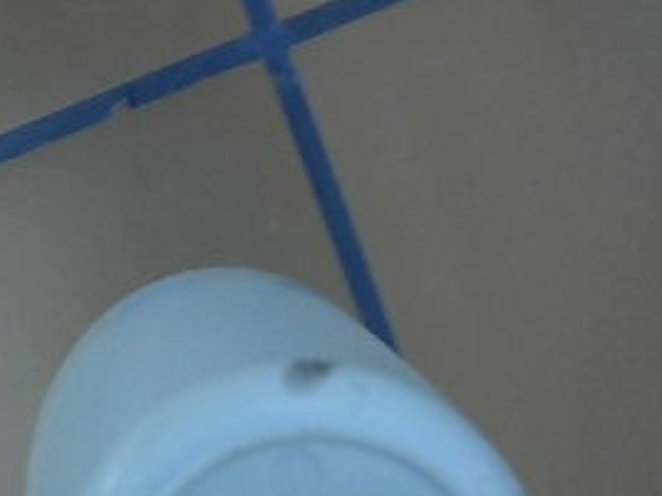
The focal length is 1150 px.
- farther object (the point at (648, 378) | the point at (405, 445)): The point at (648, 378).
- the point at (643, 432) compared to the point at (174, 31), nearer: The point at (174, 31).
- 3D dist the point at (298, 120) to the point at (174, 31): 57 millimetres.
